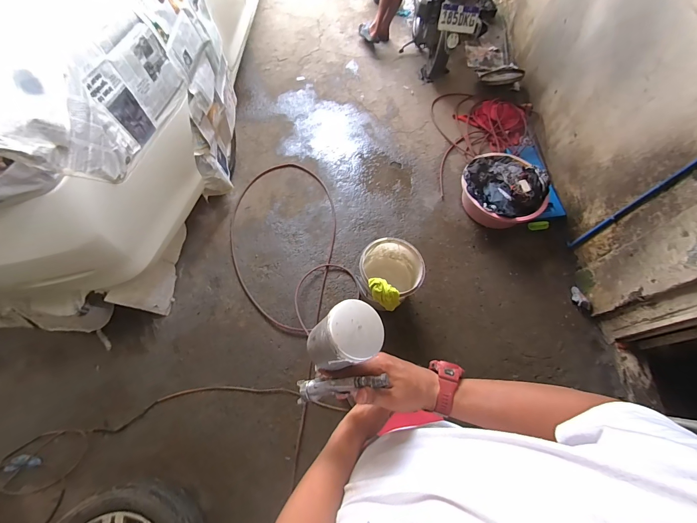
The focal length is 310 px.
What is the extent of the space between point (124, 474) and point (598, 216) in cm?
256.2

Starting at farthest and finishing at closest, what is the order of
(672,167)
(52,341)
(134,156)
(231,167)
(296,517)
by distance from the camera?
(231,167), (52,341), (672,167), (134,156), (296,517)

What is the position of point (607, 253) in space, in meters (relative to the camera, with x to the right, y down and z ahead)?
(1.325, -0.040, 1.590)

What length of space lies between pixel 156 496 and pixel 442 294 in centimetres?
149.4

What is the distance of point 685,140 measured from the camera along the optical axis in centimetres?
126.7

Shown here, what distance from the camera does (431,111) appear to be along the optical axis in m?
2.33

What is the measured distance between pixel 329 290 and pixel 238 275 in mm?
504

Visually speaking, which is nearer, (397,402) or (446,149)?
(397,402)

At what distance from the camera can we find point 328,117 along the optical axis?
2236 mm

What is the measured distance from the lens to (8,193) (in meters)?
0.83

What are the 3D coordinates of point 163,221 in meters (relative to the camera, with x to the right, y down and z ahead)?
(-0.816, -0.176, 1.373)

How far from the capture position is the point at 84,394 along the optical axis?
1.40 m

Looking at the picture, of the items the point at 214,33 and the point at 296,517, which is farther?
the point at 214,33

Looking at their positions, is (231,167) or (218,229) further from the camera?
(231,167)

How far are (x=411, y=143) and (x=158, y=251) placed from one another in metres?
1.67

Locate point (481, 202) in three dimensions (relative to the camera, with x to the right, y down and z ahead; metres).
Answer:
(0.767, -0.340, 1.795)

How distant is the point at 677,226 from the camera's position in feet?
4.07

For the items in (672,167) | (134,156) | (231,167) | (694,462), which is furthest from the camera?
(231,167)

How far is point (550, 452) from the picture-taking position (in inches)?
10.77

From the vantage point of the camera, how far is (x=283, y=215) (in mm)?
1868

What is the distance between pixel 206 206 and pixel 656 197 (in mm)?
2217

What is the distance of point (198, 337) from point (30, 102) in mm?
1091

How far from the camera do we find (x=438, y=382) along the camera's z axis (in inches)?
18.47
